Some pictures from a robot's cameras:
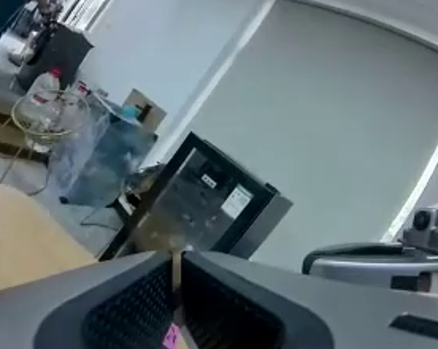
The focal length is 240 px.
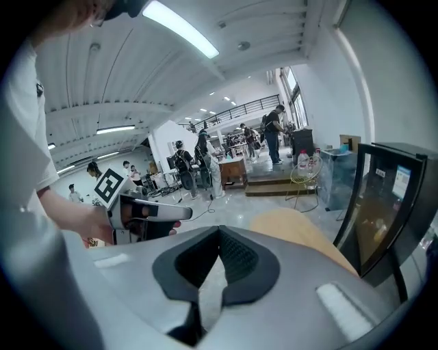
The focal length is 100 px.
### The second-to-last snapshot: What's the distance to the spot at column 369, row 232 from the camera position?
approx. 1.45 metres

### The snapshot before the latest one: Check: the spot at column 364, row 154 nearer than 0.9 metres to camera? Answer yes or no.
no

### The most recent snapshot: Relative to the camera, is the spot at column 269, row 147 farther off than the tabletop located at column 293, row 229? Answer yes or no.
yes

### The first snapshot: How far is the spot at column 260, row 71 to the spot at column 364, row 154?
approx. 1.02 metres

